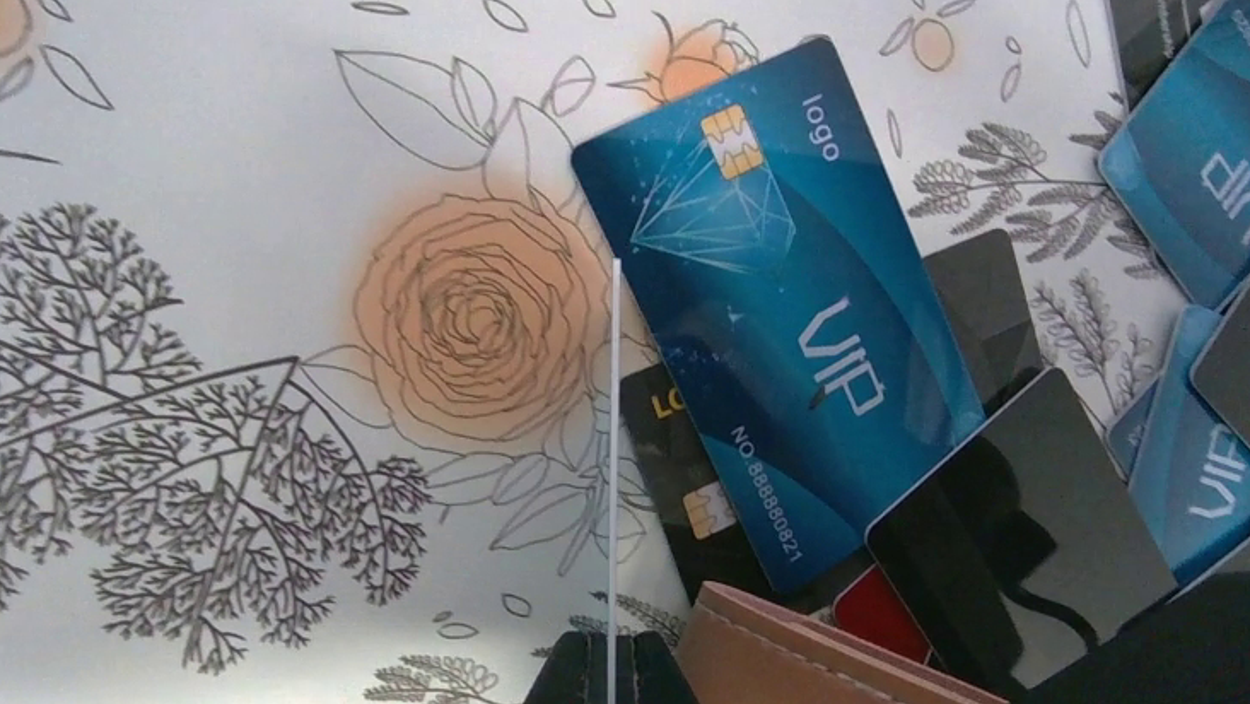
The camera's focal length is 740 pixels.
I'd like the real length of the blue diamond-print card seen at 738,188, please. Answer: Around 8.2 cm
I need to know which of the blue diamond-print card seen at 738,188 and the blue VIP card seen at 1211,154 is farther from the camera. Answer: The blue VIP card
